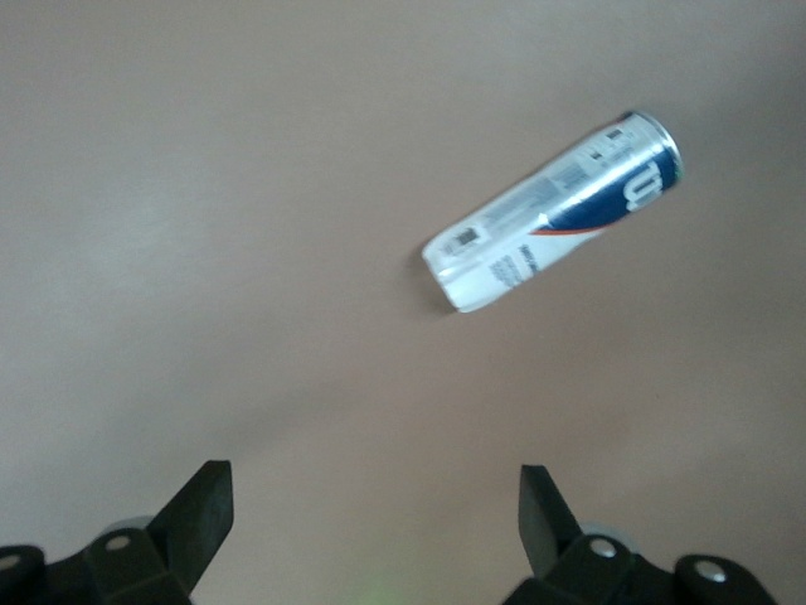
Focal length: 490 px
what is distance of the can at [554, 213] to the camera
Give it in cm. 39.1 centimetres
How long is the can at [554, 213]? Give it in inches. 8.5 inches
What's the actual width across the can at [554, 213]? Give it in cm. 7.1 centimetres
